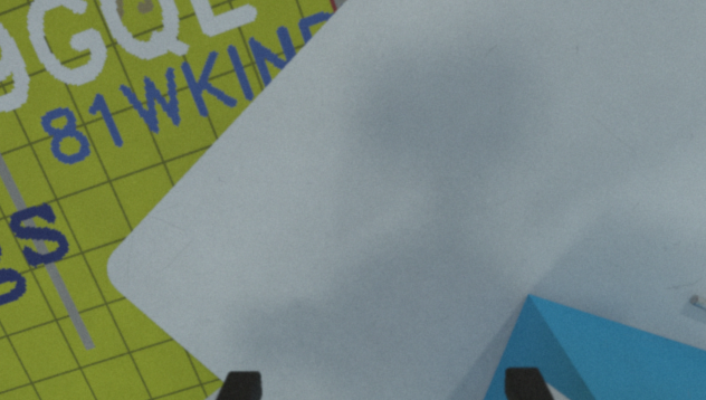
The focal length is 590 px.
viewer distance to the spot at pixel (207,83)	19.6 cm
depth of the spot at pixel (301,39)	19.2 cm
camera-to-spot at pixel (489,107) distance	19.2 cm
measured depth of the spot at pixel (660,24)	18.4 cm
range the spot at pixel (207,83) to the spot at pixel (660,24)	14.6 cm
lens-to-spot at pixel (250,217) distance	20.5 cm
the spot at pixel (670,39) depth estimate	18.5 cm
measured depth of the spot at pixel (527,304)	20.2 cm
